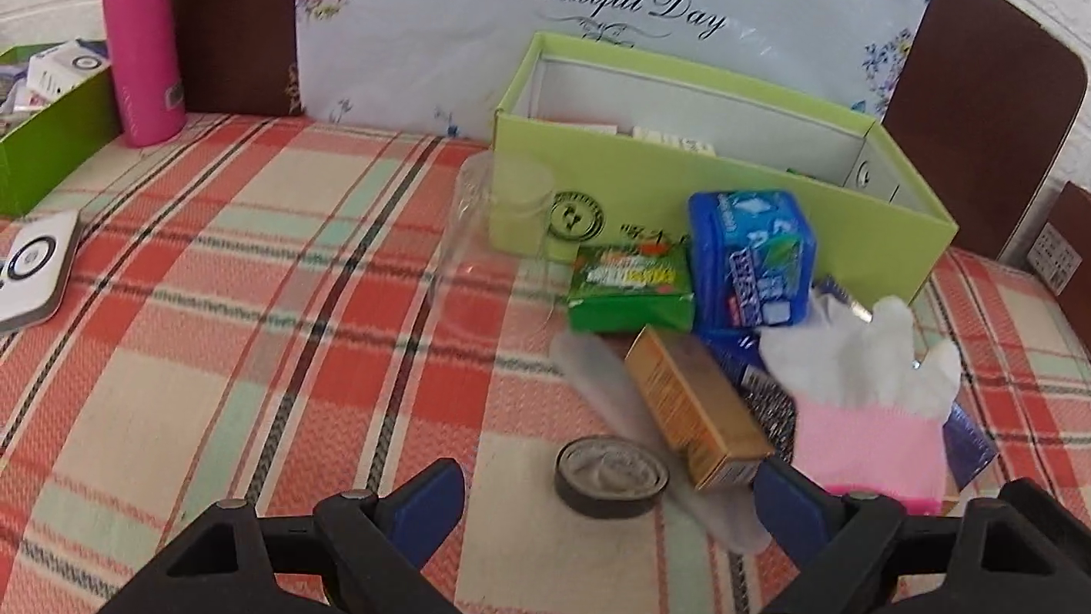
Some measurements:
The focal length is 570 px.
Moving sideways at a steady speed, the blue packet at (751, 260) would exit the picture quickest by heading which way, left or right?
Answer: right
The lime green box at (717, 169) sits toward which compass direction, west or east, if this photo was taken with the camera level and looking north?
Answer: east
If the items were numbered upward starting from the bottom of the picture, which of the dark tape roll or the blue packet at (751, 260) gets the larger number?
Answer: the blue packet
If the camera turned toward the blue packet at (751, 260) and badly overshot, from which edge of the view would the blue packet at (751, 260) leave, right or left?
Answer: left
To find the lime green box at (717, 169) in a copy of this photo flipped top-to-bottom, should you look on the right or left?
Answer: right
